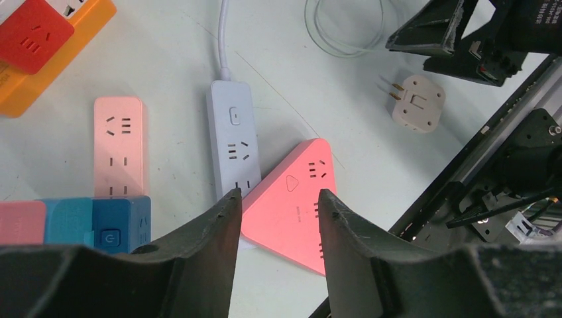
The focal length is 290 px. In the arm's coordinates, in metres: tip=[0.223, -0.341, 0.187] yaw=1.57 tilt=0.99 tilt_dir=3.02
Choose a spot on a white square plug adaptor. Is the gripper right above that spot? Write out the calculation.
White square plug adaptor: at (420, 96)
Going straight down, the gripper lands at: (256, 193)
Error right in the image ≈ 0.207 m
Error up in the image ≈ 0.119 m
Image right, in the arm's axes = (cos(yaw), sin(yaw)) = (cos(1.57), sin(1.57)) = (0.001, 1.000)
Image up, in the arm's axes = (-sin(yaw), cos(yaw)) = (-1.000, 0.001)
Move = error right * image right + error up * image up = 0.207 * (0.001, 1.000) + 0.119 * (-1.000, 0.001) = (-0.119, 0.207) m
New position = tip + move = (0.223, -0.341) + (-0.119, 0.207) = (0.104, -0.134) m
Distance to move = sqrt((-0.119)^2 + 0.207^2) = 0.239 m
Lined up (within 0.02 m)? 0.239 >= 0.02, so no
